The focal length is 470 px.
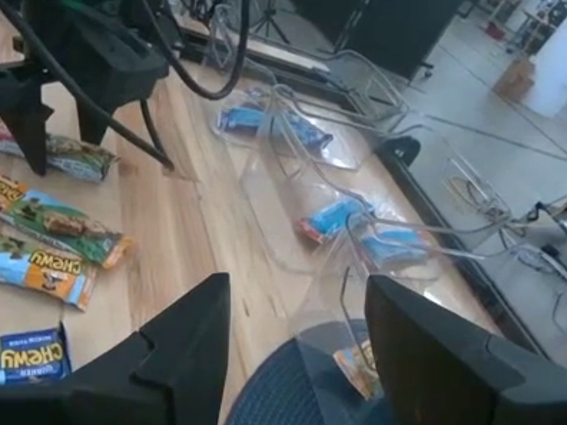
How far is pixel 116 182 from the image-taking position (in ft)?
1.371

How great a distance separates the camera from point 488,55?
494.7 cm

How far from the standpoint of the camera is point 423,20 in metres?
4.155

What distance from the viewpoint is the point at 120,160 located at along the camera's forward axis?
0.444 metres

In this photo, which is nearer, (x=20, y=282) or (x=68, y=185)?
(x=20, y=282)

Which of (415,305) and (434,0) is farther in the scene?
(434,0)

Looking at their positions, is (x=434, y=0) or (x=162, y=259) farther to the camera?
(x=434, y=0)

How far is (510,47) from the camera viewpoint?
4.820m

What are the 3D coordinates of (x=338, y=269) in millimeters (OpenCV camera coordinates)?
(39, 41, 336)

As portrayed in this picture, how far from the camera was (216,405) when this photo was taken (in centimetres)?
8.8

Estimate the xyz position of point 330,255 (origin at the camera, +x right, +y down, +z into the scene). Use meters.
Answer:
(0.034, 0.033, 0.355)

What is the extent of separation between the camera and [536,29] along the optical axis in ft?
15.249

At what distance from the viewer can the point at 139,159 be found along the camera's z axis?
0.459 metres

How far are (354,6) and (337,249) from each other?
14.520ft

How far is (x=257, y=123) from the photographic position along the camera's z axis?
596mm

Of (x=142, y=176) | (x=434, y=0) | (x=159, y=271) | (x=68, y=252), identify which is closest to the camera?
(x=68, y=252)

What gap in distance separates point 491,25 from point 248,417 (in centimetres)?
549.6

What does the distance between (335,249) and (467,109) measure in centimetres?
467.0

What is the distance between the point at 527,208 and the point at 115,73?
3.711 metres

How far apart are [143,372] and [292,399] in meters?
0.292

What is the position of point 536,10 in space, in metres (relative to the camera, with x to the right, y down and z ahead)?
(2.445, -1.961, 4.630)

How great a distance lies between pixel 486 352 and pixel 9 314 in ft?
0.972

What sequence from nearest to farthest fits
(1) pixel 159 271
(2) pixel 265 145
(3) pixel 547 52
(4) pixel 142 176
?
(1) pixel 159 271 → (4) pixel 142 176 → (2) pixel 265 145 → (3) pixel 547 52
